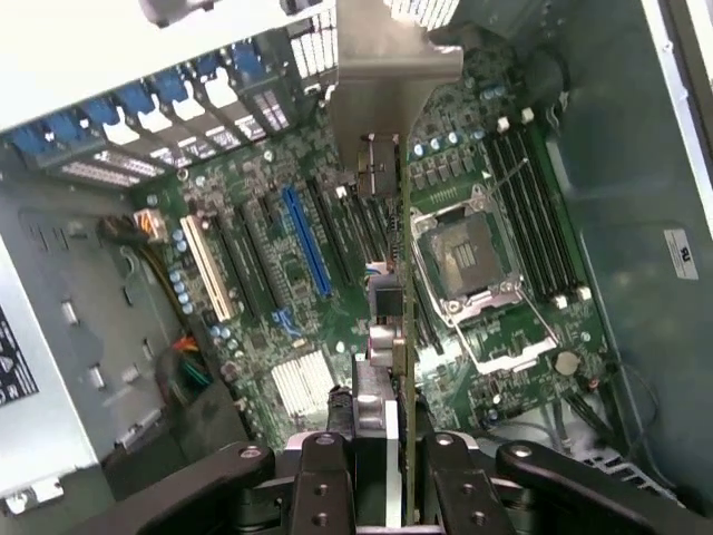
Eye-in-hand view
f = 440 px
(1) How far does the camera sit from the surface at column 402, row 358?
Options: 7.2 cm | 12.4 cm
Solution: 12.4 cm
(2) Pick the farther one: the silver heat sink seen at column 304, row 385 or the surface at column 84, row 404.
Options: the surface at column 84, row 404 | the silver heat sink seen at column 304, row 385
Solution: the silver heat sink seen at column 304, row 385
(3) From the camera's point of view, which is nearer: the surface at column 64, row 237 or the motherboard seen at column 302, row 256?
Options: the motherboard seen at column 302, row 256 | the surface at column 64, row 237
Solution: the surface at column 64, row 237
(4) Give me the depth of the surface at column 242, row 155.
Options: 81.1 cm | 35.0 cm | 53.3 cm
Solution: 35.0 cm
